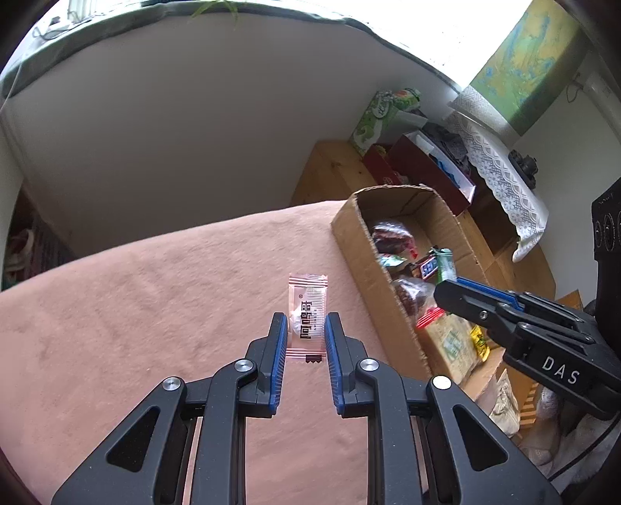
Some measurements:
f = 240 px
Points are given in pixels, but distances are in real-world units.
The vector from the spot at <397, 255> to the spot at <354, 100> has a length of 647 millimeters.
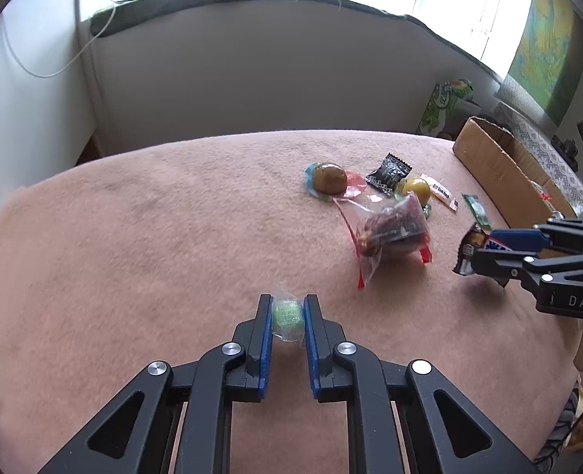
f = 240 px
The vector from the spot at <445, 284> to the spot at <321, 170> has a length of 128 millimeters.
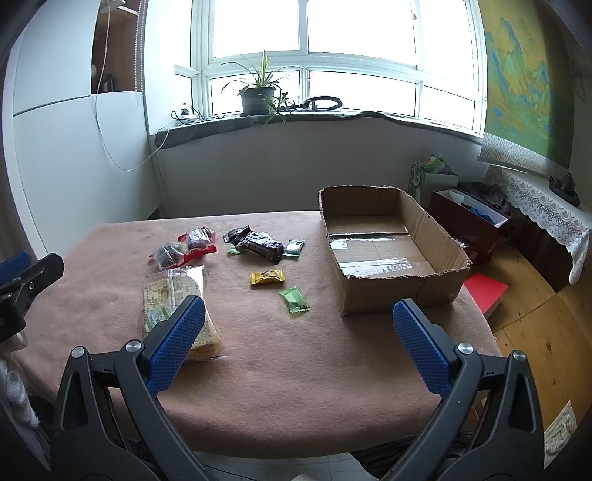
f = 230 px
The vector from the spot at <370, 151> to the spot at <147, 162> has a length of 914 millimeters.
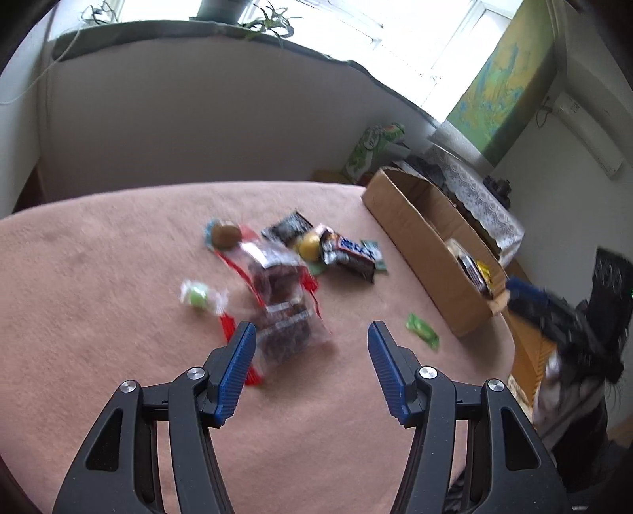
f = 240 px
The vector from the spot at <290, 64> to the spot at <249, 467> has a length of 779 millimeters.
